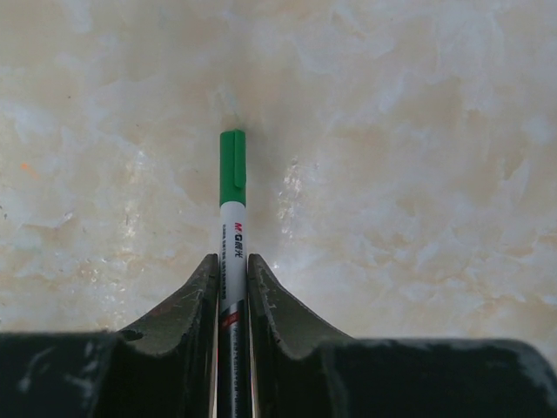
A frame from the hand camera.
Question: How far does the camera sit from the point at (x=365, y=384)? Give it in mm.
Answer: 32 millimeters, roughly.

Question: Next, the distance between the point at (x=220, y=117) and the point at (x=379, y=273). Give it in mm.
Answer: Around 115 millimeters, point to point.

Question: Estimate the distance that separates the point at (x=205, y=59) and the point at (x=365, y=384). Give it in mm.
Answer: Around 170 millimeters, point to point.

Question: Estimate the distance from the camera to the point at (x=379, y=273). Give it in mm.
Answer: It's roughly 204 millimeters from the lens.

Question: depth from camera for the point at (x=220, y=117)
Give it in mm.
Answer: Its depth is about 179 millimeters.

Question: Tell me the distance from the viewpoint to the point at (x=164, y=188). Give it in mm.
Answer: Maybe 183 millimeters.

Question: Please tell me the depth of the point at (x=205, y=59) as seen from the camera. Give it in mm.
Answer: I'd estimate 174 millimeters.

